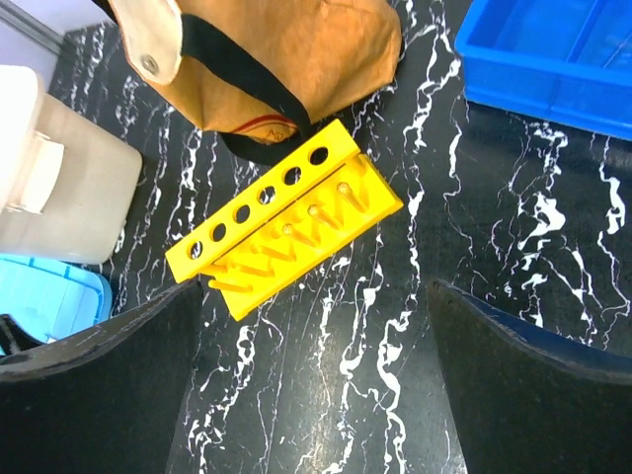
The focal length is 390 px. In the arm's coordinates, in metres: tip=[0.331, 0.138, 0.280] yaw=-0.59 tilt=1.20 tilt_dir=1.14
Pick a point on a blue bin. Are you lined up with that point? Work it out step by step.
Blue bin: pixel (576, 84)
Going straight down, the gripper lands at: (425, 332)
Gap right in the picture ~ 0.151 m
Gap up in the picture ~ 0.189 m
Picture right, in the arm's axes = (cos(yaw), sin(yaw)) = (cos(-0.59), sin(-0.59)) = (0.831, -0.556)
Picture up, in the arm's axes = (-sin(yaw), cos(yaw)) = (0.556, 0.831)
Move = gap right * picture right + gap up * picture up = 0.151 * (0.831, -0.556) + 0.189 * (0.556, 0.831) = (0.231, 0.073) m
Goal = tip + move = (0.331, 0.138) + (0.231, 0.073) = (0.562, 0.211) m
Distance to move = sqrt(0.231**2 + 0.073**2) = 0.242 m
Lined up (within 0.02 m)? 0.242 >= 0.02, so no
